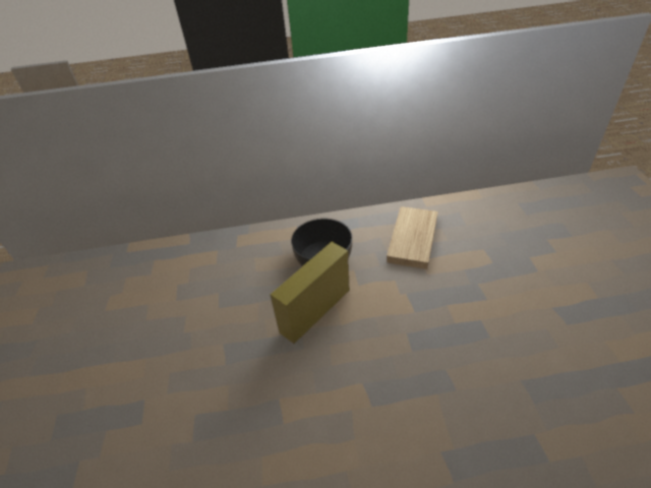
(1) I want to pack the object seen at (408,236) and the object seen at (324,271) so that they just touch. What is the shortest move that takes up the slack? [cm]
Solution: 12.7 centimeters
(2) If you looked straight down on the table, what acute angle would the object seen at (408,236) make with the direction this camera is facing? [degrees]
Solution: 20°
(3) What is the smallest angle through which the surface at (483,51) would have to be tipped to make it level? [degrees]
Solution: 90°
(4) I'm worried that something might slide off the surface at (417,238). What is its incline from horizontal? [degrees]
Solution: 0°
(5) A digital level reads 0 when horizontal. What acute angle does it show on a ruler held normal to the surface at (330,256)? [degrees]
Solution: 89°
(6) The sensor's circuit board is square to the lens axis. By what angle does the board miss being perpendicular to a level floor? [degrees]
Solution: 43°
